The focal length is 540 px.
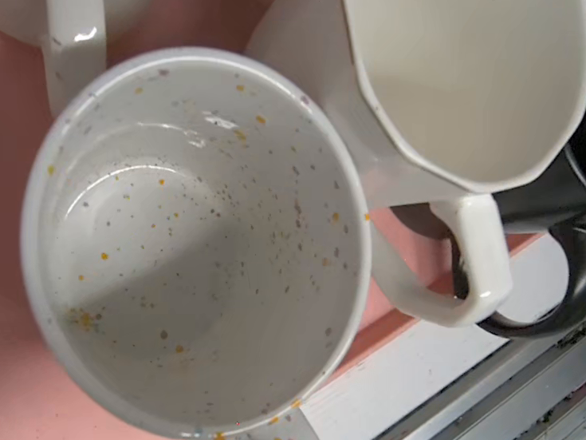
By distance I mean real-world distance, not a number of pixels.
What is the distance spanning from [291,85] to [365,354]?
140 millimetres

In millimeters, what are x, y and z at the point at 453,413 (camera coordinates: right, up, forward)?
(82, -95, 278)

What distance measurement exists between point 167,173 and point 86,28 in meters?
0.08

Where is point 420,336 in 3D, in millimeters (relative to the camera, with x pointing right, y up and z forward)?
(63, -56, 273)

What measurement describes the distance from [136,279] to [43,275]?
0.10 metres

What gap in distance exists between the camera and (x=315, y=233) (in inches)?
6.60

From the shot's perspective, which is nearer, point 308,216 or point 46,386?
point 308,216

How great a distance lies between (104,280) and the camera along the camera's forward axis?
20.2cm

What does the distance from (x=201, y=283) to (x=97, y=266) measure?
4.2 centimetres

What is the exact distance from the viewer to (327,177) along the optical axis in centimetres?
15.6

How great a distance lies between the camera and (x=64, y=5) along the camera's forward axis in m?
0.15

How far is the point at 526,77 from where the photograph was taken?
7.08 inches

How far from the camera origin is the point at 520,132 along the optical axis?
172 millimetres

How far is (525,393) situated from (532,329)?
0.315ft

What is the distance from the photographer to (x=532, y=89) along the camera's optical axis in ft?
0.58

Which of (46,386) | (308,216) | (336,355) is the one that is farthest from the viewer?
(46,386)

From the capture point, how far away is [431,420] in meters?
0.27

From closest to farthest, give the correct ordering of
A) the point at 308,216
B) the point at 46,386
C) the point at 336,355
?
the point at 336,355 < the point at 308,216 < the point at 46,386

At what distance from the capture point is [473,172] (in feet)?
0.54

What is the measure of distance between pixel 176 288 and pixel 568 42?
0.15 m

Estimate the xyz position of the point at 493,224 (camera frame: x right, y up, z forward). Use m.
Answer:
(0.056, -0.002, 0.160)

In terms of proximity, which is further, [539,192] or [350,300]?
[539,192]
